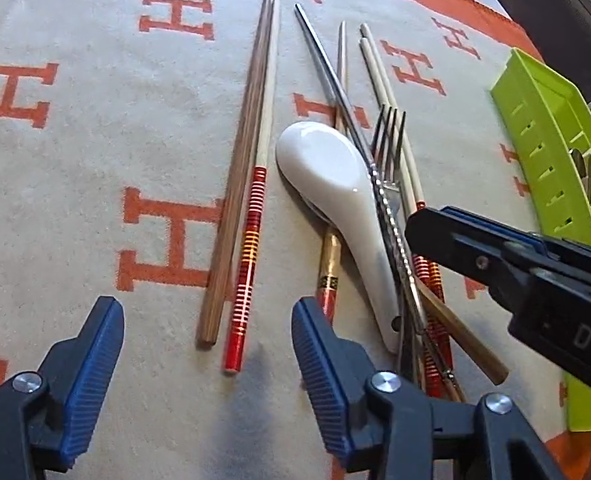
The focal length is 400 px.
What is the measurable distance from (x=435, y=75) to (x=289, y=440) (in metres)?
0.268

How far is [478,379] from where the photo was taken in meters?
0.188

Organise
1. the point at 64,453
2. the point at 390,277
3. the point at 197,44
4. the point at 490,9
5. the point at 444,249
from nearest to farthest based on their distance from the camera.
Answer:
the point at 64,453 → the point at 444,249 → the point at 390,277 → the point at 197,44 → the point at 490,9

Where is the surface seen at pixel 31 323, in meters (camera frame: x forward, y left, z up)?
(0.121, 0.094, -0.034)

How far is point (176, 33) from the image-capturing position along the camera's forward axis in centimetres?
20.2

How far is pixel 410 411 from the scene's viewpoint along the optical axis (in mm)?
76

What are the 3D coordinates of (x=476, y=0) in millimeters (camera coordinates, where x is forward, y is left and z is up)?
(408, -250, 287)

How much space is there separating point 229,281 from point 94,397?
0.082 meters

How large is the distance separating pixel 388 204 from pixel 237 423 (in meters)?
0.127

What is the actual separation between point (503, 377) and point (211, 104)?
7.88 inches

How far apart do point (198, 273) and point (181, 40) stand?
0.137m

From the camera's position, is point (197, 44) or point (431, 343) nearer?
point (431, 343)

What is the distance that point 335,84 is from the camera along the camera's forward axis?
0.223 meters

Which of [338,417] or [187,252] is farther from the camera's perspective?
[187,252]

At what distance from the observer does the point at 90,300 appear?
0.134 metres

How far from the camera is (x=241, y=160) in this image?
0.181m

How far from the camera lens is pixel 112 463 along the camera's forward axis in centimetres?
11.5

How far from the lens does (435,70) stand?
285 millimetres

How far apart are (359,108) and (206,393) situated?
0.177 meters

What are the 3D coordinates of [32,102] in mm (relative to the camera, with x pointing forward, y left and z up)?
(152, 123, 65)

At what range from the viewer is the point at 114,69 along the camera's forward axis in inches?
6.93

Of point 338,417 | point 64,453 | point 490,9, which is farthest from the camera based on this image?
point 490,9

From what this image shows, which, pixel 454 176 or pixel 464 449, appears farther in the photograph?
pixel 454 176
